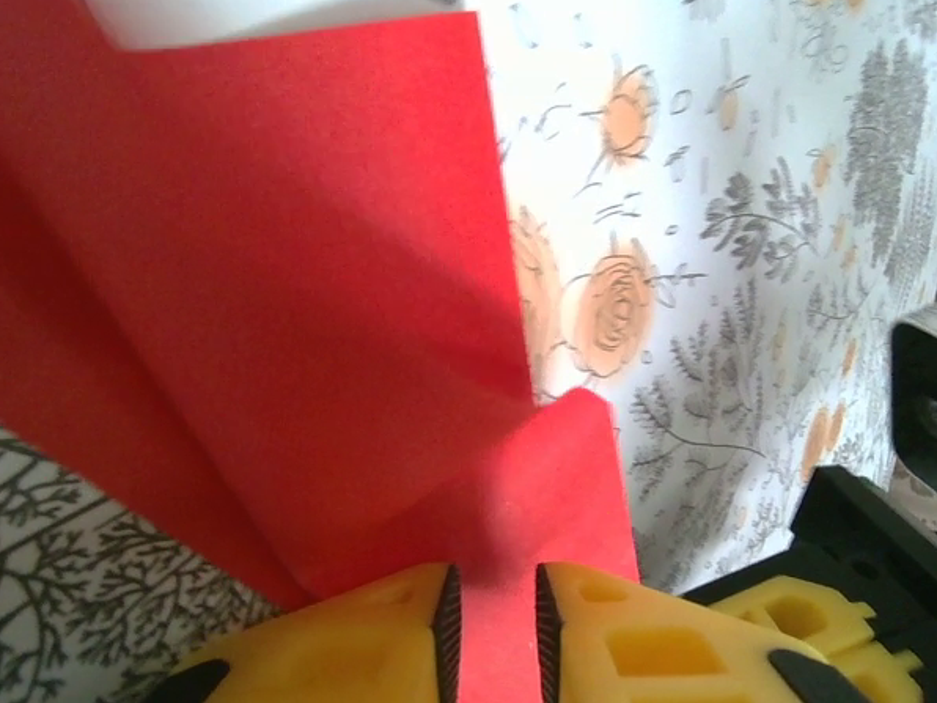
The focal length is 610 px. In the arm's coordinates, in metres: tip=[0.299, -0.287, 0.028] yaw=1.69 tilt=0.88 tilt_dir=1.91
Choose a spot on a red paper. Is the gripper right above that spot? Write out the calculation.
Red paper: pixel (249, 309)
Where the gripper would land: (474, 576)
Gap right in the picture ≈ -0.028 m
Gap up in the picture ≈ 0.047 m
Picture right, in the arm's axes = (cos(yaw), sin(yaw)) = (cos(1.69), sin(1.69)) = (-0.119, 0.993)
Picture up, in the arm's axes = (-sin(yaw), cos(yaw)) = (-0.993, -0.119)
Move = gap right × picture right + gap up × picture up = -0.028 × (-0.119, 0.993) + 0.047 × (-0.993, -0.119) = (-0.043, -0.033) m
New position = tip + move = (0.299, -0.287) + (-0.043, -0.033) = (0.256, -0.320) m
Distance to move = √((-0.043)² + (-0.033)²) = 0.054 m
Lined up (within 0.02 m)? 0.054 ≥ 0.02, so no
